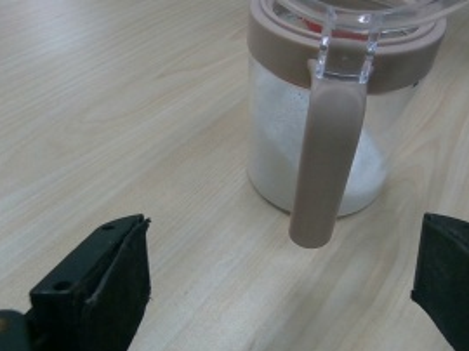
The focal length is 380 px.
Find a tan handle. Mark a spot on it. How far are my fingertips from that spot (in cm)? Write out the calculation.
Where the fingertips would meet: at (285, 233), depth: about 11.4 cm
Tan handle: at (336, 108), depth: about 12.0 cm
Forward = object depth - fingertip depth = 12.0 - 11.4 = 0.6 cm
Right of the fingertips: about 1.7 cm
Down from the fingertips: about -3.9 cm
Straight-line distance = sqrt(forward^2 + right^2 + down^2) = sqrt(0.6^2 + 1.7^2 + (-3.9)^2) = 4.3 cm
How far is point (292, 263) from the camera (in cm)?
18.1
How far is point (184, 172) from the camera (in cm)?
22.0
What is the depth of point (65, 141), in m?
0.235
